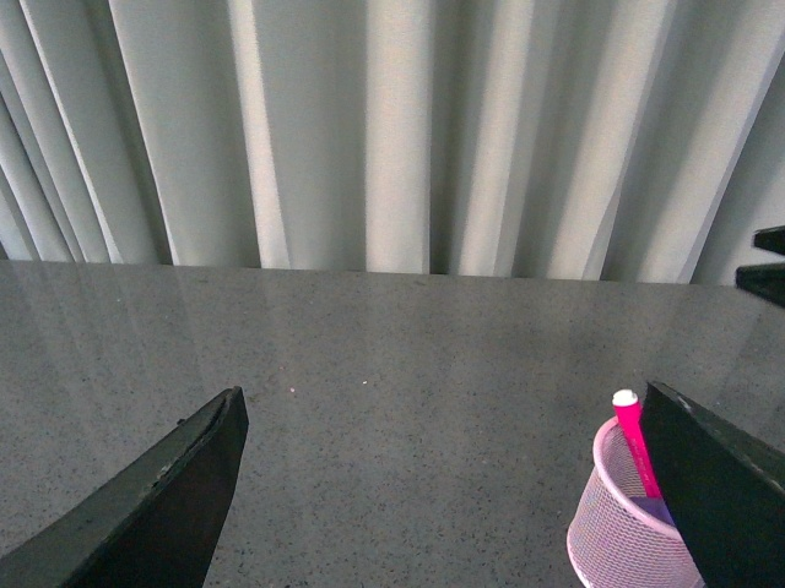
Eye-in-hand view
Operator: Work out how much the end effector should move sideways and vertically to point at the pink pen located at (628, 409). In centimeters, please. A rough figure will do.
Robot: Right 12 cm; down 11 cm
Operator: In the direction the fingers point, how far is the pink pen located at (628, 409) ahead of the jaws in centimeters? A rough figure will do.
Robot: About 12 cm
